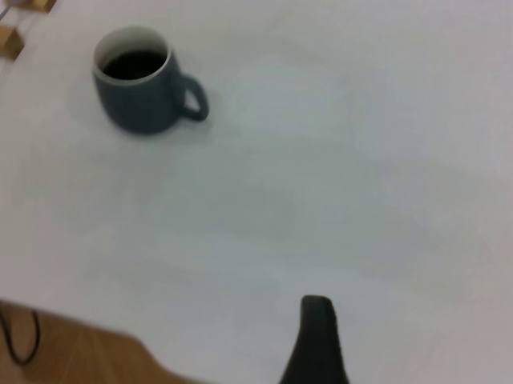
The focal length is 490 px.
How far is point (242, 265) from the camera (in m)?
0.492
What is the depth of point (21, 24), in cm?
64.3
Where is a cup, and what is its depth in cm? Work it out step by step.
Position in the image: (141, 84)
Edge pixels: (133, 27), (162, 131)
Size in the image = √((162 − 133)² + (131 − 27)²) = 108 px
Actual size ≈ 11.7 cm
Distance = focal length × actual size ÷ size in the image = 490 × 11.7 ÷ 108 = 53.1 cm
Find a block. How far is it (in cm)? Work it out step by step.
Position in the image: (11, 42)
Edge pixels: (12, 27), (12, 58)
Size in the image = 58 − 27 = 31 px
Actual size ≈ 3.8 cm
Distance = focal length × actual size ÷ size in the image = 490 × 3.8 ÷ 31 = 60.1 cm
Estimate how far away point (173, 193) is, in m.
0.531
